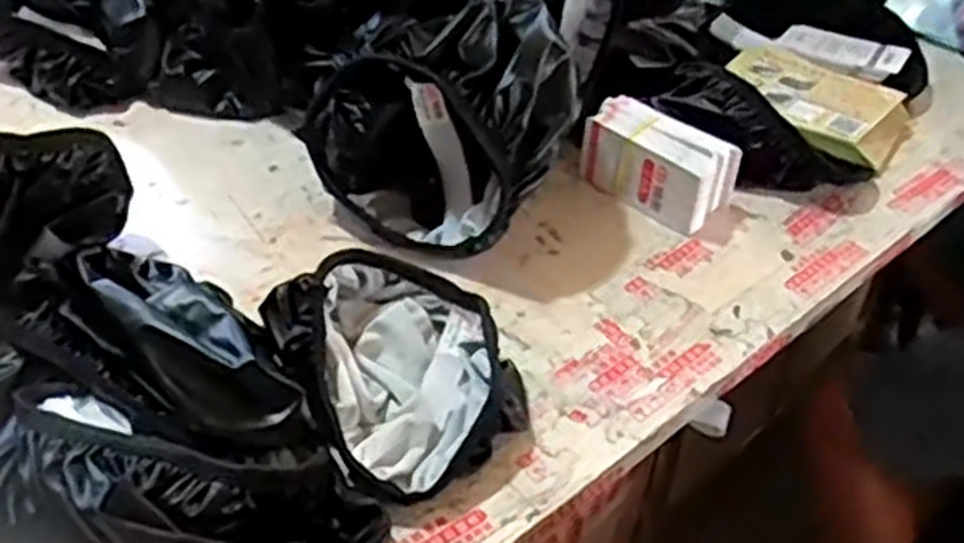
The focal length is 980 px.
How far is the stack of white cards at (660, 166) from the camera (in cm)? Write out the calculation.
Endpoints: (584, 129), (730, 197)
True span ≈ 12.2 cm
Apparent span = √((730 - 584)² + (197 - 129)²) = 161 px
Distance from the camera = focal length × true span / apparent span = 980 × 12.2 / 161 = 74.3 cm
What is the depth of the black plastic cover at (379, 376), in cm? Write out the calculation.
Endpoints: (341, 250), (460, 477)
True span ≈ 15.0 cm
Apparent span = √((460 - 341)² + (477 - 250)²) = 256 px
Distance from the camera = focal length × true span / apparent span = 980 × 15.0 / 256 = 57.4 cm
